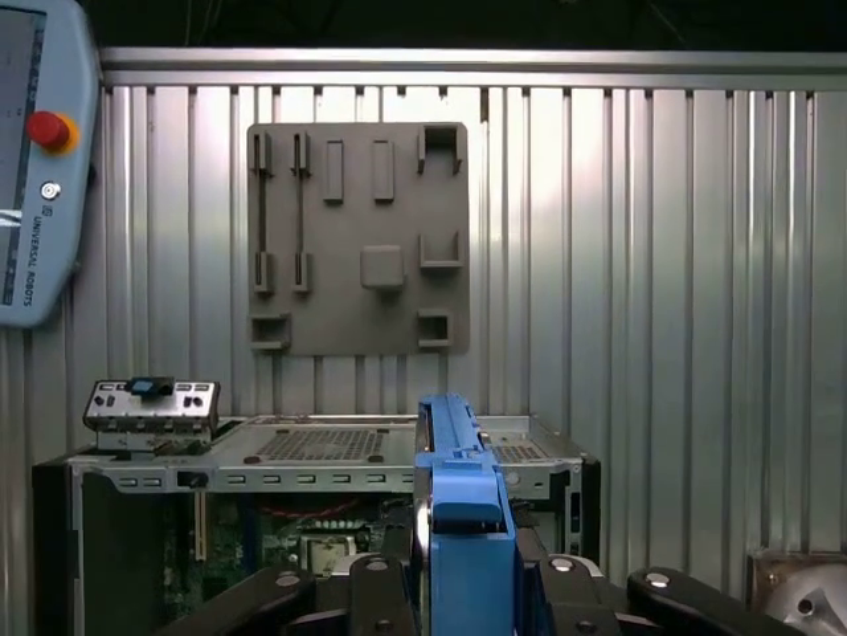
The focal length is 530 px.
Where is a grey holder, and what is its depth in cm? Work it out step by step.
Position in the image: (339, 221)
Edge pixels: (357, 123), (359, 354)
Span in the image = sqrt((359 - 357)^2 + (354 - 123)^2) = 231 px
Real span: about 21.5 cm
Distance = focal length * real span / span in the image = 530 * 21.5 / 231 = 49.3 cm
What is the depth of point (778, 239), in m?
0.51
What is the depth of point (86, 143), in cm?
45.9
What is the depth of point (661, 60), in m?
0.50
